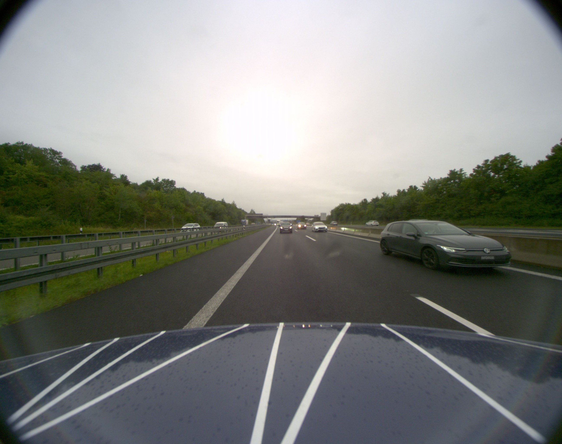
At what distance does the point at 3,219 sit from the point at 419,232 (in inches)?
1137

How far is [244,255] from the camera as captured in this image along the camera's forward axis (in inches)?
407

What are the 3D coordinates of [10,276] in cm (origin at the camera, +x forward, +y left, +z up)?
(601, 828, -160)

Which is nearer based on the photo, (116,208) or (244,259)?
(244,259)

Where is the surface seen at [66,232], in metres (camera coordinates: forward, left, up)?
(19.32, 21.06, -0.85)

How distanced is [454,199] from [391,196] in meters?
26.5

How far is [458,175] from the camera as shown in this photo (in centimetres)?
4193

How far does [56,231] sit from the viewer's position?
18667 mm

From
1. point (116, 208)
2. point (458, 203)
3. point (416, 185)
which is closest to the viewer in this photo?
point (458, 203)

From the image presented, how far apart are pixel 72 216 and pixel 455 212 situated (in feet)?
240

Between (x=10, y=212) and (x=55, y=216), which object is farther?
(x=55, y=216)

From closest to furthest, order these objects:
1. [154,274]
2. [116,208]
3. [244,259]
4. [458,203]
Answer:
1. [154,274]
2. [244,259]
3. [458,203]
4. [116,208]

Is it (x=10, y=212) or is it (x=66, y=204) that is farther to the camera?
(x=66, y=204)

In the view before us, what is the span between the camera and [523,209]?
2920 centimetres

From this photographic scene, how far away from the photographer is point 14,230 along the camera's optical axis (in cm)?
1569

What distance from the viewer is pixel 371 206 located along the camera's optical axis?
2767 inches

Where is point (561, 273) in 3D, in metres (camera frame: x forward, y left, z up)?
(5.27, -7.45, -1.32)

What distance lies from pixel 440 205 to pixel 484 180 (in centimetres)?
930

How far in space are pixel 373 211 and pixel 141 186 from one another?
9024 centimetres

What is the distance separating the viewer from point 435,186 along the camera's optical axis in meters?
46.5

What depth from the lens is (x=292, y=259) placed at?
873cm

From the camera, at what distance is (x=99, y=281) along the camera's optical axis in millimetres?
5706

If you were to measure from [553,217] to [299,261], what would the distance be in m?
40.0
